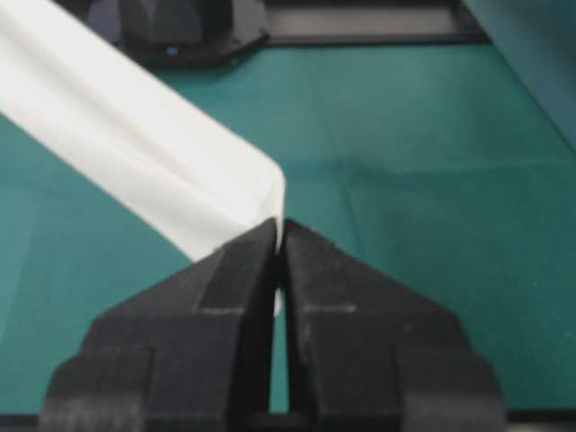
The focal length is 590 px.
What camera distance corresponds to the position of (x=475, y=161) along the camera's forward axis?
0.522 meters

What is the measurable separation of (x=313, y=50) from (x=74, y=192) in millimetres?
324

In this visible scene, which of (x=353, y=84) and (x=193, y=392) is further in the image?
(x=353, y=84)

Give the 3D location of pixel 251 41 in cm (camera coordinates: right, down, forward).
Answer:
(-3.6, -19.9, 63.7)

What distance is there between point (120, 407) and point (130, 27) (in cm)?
61.8

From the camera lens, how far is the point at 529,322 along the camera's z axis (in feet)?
1.289

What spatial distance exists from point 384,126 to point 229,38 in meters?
0.207

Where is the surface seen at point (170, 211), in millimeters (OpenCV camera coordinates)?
(-35, -4, 177)

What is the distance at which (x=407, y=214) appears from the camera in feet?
1.520

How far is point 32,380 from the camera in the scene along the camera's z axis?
34.3 cm

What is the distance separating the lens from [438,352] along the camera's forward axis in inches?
3.04

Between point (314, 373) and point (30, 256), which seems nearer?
point (314, 373)

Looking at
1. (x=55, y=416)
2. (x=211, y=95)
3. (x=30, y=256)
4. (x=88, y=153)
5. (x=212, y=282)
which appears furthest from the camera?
(x=211, y=95)

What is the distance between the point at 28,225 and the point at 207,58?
27.0 centimetres

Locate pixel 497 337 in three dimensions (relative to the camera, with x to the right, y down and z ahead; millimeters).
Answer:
(140, 75, 383)

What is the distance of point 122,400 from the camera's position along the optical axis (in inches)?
2.84

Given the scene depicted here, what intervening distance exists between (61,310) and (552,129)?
0.475 metres

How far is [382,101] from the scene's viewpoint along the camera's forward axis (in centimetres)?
58.6

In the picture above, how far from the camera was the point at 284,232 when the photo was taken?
0.146m

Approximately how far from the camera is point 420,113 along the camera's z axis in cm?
57.4

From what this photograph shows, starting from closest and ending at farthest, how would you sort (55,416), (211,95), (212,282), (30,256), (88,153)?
(55,416) < (212,282) < (88,153) < (30,256) < (211,95)

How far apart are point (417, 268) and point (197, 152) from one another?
0.938 feet
